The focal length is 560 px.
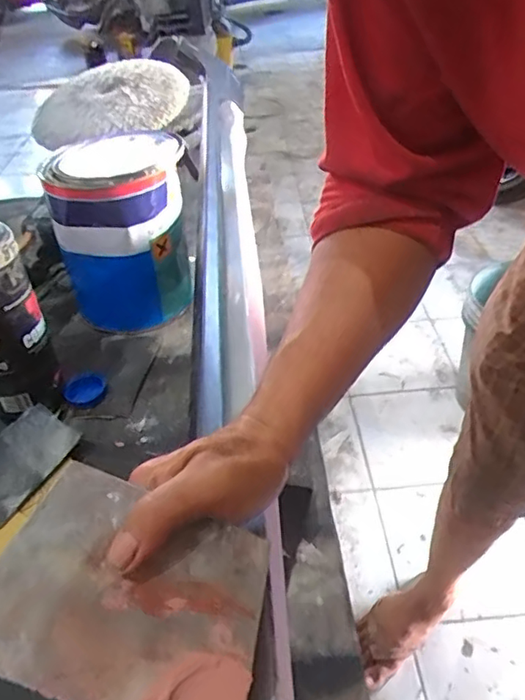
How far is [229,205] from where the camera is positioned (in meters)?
0.734

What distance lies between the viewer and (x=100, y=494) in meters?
0.284

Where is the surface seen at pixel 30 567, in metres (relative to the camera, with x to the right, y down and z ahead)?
(-0.112, 0.105, 0.270)

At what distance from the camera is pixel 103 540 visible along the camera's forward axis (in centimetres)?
27.7

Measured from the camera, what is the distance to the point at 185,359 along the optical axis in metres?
0.692

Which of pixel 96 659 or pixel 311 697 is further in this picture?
pixel 311 697

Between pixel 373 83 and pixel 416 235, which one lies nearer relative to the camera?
pixel 373 83

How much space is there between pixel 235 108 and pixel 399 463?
903 millimetres

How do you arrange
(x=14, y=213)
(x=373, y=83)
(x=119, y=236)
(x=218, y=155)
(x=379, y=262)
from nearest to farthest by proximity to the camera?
1. (x=373, y=83)
2. (x=379, y=262)
3. (x=119, y=236)
4. (x=218, y=155)
5. (x=14, y=213)

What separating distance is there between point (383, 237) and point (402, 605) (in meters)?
0.844

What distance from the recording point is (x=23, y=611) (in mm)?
263

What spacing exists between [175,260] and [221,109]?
56.0 centimetres

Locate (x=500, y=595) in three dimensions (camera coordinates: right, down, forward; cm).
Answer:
(44.9, 46.3, 105.3)

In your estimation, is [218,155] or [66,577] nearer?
[66,577]

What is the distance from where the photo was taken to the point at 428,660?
38.13 inches

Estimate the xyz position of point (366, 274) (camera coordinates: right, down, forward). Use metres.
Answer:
(0.069, -0.050, 0.370)

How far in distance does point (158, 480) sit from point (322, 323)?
0.471 feet

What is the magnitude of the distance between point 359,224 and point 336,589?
291mm

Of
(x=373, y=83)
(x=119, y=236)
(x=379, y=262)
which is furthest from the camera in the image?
(x=119, y=236)

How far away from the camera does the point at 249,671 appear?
0.268m

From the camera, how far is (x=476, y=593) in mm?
1051

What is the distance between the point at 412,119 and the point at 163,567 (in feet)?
0.965

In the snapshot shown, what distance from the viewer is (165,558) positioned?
0.911 feet
